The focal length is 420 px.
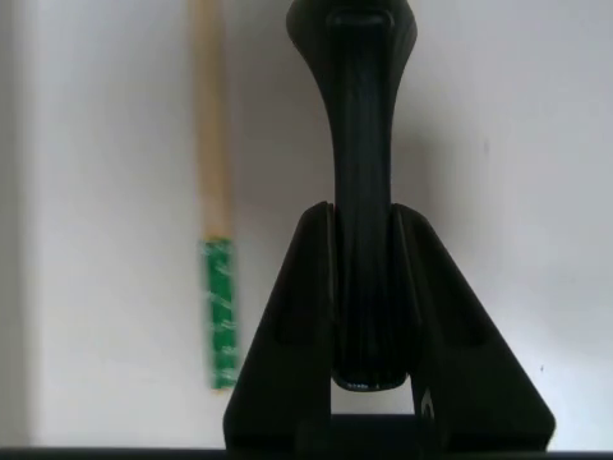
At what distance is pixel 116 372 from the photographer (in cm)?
22.0

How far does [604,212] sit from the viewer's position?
0.176m

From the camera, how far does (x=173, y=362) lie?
21.7cm

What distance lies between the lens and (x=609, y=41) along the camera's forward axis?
17.3 cm

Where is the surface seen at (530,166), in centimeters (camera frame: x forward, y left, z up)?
(18.1, -10.1, 2.8)

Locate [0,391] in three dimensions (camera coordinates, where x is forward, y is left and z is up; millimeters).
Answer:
(207, 146, -77)

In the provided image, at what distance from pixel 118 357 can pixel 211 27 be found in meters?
0.171

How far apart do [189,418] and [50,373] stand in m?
0.075

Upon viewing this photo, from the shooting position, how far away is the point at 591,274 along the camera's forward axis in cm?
17.8

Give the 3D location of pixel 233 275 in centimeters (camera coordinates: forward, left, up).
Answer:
(20.7, 3.6, -2.2)

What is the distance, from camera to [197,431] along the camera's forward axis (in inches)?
8.53

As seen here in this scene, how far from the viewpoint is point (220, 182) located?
0.678 ft

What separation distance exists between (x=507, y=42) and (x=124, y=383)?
25.0 centimetres

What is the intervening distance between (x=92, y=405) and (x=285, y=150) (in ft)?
0.541

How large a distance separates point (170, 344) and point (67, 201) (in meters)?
0.089

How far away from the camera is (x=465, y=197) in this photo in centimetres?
18.7

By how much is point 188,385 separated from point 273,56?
0.553ft

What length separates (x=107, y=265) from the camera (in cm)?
21.7
